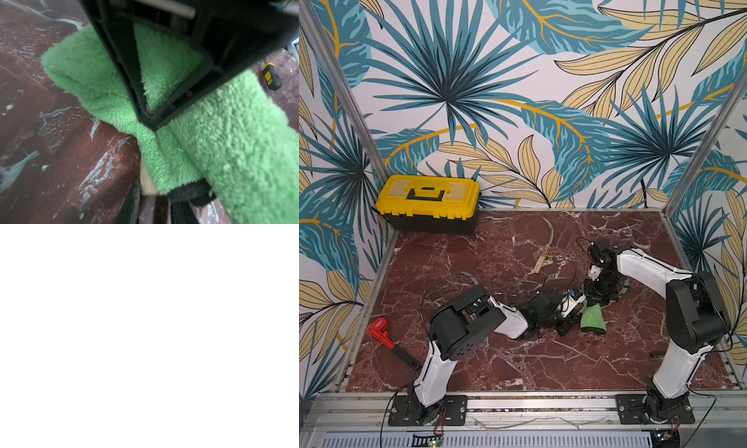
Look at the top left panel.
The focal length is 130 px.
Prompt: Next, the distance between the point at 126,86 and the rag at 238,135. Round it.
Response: distance from the point at 126,86 to the rag at 238,135 is roughly 2 in

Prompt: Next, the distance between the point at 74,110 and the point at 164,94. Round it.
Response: distance from the point at 74,110 to the point at 164,94 is roughly 4 in

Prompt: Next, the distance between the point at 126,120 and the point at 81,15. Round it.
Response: distance from the point at 126,120 to the point at 81,15 is roughly 8 in

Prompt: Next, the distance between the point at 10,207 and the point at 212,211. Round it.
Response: distance from the point at 10,207 to the point at 212,211 is roughly 6 in

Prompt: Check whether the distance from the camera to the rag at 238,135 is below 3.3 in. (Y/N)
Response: Y

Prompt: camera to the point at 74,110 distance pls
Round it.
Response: The camera is separated from the point at 74,110 by 5 in.

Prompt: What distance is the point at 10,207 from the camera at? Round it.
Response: From where the picture was taken, the point at 10,207 is about 3 in away.

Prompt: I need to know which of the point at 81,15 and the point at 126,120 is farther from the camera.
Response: From the camera's viewpoint, the farther of the point at 81,15 and the point at 126,120 is the point at 81,15.

